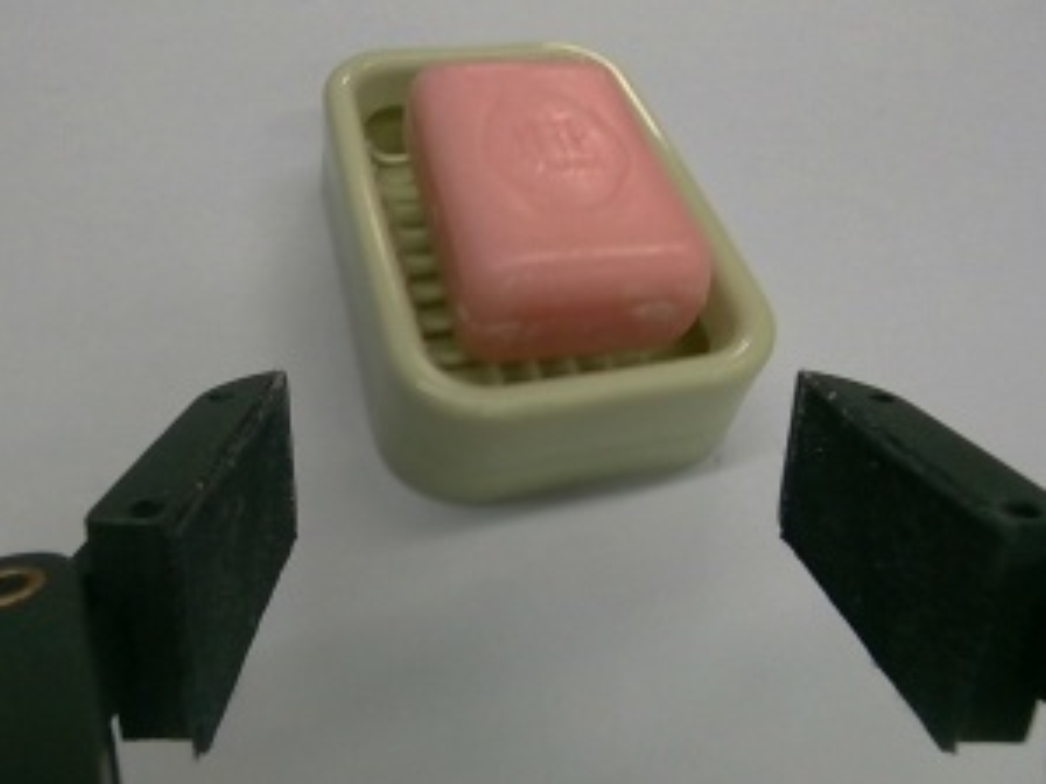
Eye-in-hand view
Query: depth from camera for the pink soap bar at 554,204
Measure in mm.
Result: 156 millimeters
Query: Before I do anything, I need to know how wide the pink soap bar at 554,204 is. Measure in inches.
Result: 2.1 inches
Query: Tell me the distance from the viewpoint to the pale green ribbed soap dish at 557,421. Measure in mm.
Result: 149 millimeters
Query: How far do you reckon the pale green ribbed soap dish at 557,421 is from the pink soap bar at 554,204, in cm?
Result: 4.5 centimeters
